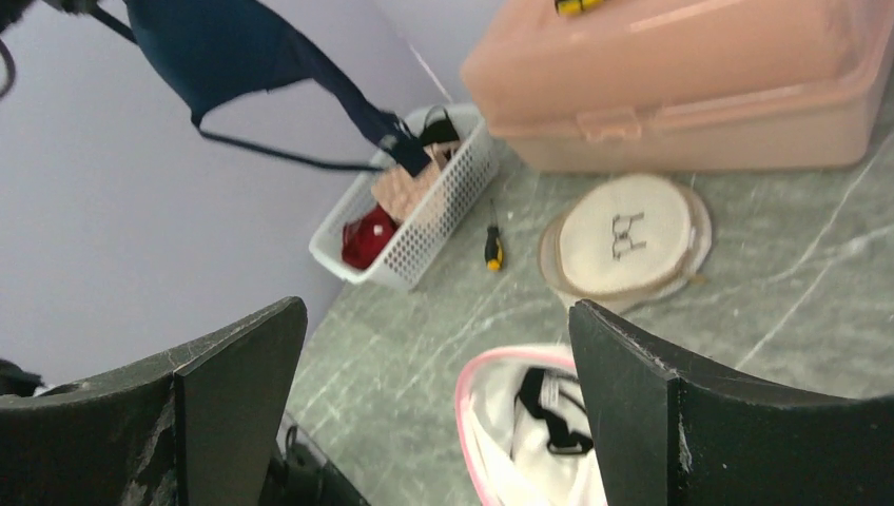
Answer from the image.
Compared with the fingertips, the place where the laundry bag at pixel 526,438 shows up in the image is lower.
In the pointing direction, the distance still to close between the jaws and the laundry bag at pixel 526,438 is 2.1 inches.
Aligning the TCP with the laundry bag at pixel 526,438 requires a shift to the right.
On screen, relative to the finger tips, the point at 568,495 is lower.
